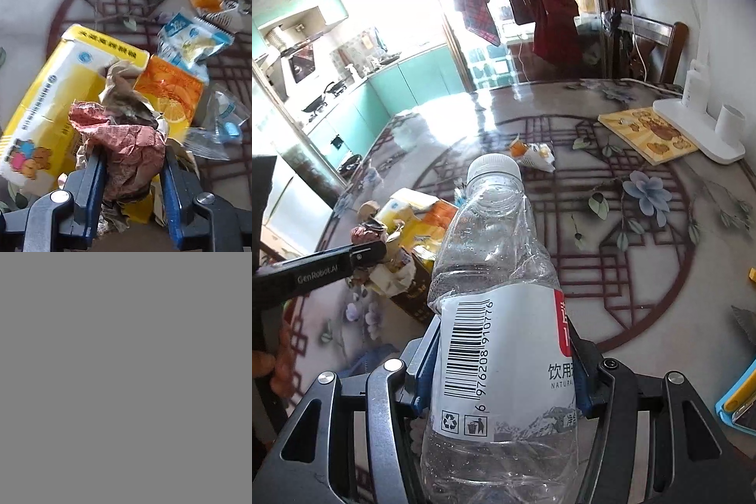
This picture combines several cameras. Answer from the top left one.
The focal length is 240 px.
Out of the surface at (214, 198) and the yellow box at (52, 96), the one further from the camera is the yellow box at (52, 96).
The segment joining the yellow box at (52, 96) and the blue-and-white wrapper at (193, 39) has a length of 6.8 inches.
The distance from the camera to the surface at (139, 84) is 7.6 inches.
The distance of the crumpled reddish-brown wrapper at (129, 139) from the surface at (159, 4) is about 9.6 inches.
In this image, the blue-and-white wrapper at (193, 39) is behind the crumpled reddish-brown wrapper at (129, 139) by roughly 5.7 inches.
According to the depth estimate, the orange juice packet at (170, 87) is 7.8 inches from the camera.
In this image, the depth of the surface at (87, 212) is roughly 3.1 inches.
